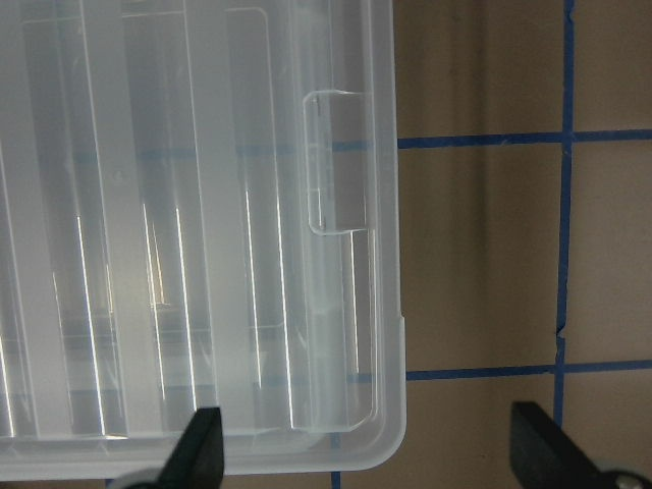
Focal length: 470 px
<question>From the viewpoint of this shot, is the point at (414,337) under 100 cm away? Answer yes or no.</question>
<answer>yes</answer>
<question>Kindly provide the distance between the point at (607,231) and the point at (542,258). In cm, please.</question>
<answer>about 7 cm</answer>
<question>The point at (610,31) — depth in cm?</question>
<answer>about 45 cm</answer>
